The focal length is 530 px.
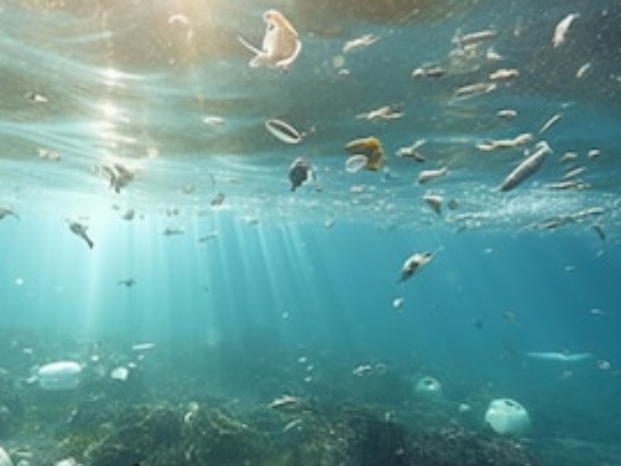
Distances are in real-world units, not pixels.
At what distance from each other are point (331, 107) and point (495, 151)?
7.96 metres

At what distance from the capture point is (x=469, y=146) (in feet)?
71.1

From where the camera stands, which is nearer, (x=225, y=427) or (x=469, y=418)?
(x=225, y=427)

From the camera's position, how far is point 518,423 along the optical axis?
23151 mm

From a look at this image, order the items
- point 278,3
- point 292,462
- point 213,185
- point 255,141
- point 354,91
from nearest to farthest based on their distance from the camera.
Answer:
point 278,3 → point 292,462 → point 354,91 → point 255,141 → point 213,185

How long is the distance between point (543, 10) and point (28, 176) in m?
30.7

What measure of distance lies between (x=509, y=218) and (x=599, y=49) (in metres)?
27.8

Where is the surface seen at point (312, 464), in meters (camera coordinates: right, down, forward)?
(-0.09, 5.76, 13.25)

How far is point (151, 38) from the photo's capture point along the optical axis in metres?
12.9

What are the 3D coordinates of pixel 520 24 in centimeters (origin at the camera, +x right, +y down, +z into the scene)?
(422, -438, 1228)

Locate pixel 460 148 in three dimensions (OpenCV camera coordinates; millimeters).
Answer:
(5473, -3226, 22032)

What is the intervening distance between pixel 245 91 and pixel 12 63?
6.92m

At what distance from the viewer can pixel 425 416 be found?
2560cm

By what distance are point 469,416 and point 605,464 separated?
623 cm

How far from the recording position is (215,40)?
13.2 metres

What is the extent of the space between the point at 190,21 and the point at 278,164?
14799 millimetres

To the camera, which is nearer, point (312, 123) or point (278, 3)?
point (278, 3)

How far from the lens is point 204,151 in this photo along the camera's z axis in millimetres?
24165

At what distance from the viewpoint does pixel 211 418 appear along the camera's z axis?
14285 mm

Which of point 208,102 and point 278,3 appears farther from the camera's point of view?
point 208,102

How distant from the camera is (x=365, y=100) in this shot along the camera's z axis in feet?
56.0

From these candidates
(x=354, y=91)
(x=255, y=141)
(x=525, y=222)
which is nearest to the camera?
(x=354, y=91)

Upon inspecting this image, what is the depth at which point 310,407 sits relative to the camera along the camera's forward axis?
1623cm
